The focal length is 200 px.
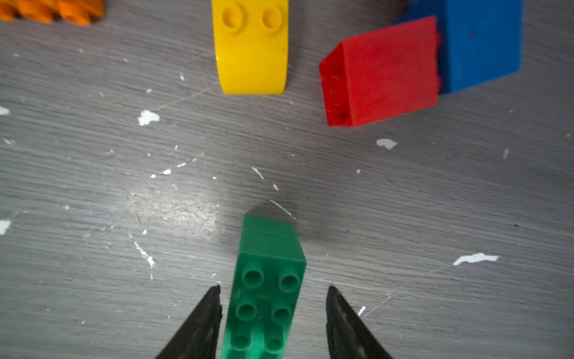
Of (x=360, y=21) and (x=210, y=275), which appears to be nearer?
(x=360, y=21)

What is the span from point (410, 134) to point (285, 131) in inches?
2.96

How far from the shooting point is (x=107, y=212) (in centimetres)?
11.8

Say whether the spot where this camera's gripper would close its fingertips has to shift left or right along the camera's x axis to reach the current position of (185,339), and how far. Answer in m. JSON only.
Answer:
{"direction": "left", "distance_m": 0.029}

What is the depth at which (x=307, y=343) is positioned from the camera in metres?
0.15

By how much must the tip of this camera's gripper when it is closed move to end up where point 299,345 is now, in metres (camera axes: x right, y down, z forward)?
(0.017, 0.066, 0.058)

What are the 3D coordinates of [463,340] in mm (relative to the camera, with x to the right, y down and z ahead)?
(153, 121, 164)

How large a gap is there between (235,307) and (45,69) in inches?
5.55

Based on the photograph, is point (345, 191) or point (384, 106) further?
point (345, 191)

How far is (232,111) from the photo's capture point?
11.0 centimetres

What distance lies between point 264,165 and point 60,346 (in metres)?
0.18

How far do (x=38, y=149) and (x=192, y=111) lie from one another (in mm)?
84

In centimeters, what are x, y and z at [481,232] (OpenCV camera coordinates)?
(14.4, 3.3, 14.0)

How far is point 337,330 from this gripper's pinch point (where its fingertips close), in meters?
0.03

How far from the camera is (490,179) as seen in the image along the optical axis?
0.13 meters

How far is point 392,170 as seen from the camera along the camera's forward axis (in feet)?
0.41

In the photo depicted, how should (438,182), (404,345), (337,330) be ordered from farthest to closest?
(404,345) > (438,182) > (337,330)

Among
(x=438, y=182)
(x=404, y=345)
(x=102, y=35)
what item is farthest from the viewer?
(x=404, y=345)

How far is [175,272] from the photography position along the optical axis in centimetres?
13.0

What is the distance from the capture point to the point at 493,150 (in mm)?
126

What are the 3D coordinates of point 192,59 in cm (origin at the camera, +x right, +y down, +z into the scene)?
(-4.3, -5.8, 10.2)

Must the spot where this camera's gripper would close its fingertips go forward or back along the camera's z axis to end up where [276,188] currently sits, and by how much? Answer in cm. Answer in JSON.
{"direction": "forward", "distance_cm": 2.7}

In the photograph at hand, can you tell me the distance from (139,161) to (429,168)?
0.568ft

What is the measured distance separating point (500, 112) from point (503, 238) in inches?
3.32

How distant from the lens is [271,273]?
3.60 inches

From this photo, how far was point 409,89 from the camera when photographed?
0.270 feet
